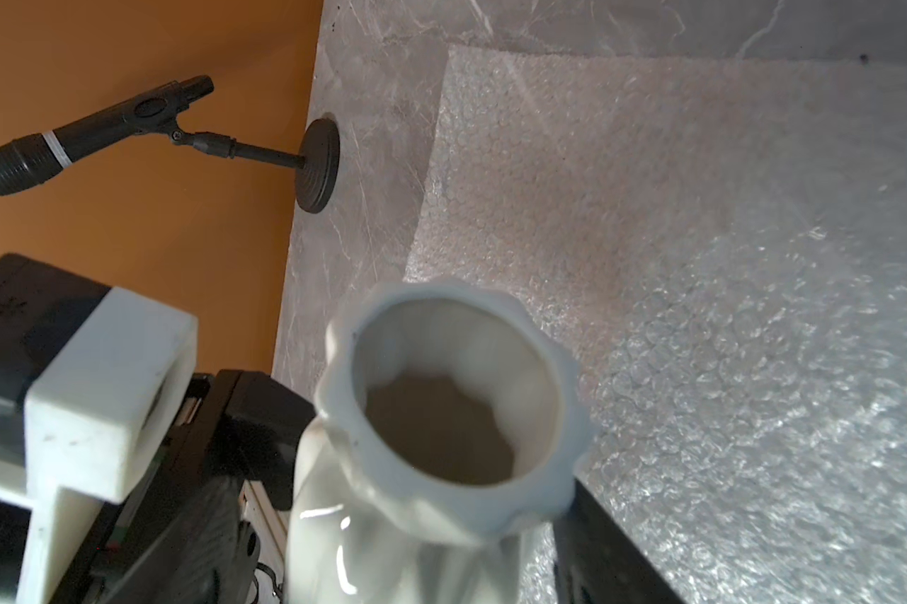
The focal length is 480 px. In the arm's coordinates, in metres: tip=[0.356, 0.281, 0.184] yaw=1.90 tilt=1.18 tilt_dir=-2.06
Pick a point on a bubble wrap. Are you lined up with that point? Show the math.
Bubble wrap: pixel (791, 244)
Going straight down, the gripper lands at: (780, 451)
Error right in the picture ~ 0.017 m
Error up in the picture ~ 0.070 m
Picture right, in the arm's axes = (cos(yaw), sin(yaw)) = (cos(1.90), sin(1.90)) = (-0.323, 0.946)
Picture up, in the arm's axes = (-sin(yaw), cos(yaw)) = (-0.946, -0.323)
Move = error right * picture right + error up * picture up = 0.017 * (-0.323, 0.946) + 0.070 * (-0.946, -0.323) = (-0.072, -0.007) m
New position = tip + move = (0.356, 0.281) + (-0.072, -0.007) = (0.284, 0.274) m
Distance to move = sqrt((-0.072)**2 + (-0.007)**2) = 0.072 m
Lined up (within 0.02 m)? 0.072 >= 0.02, so no
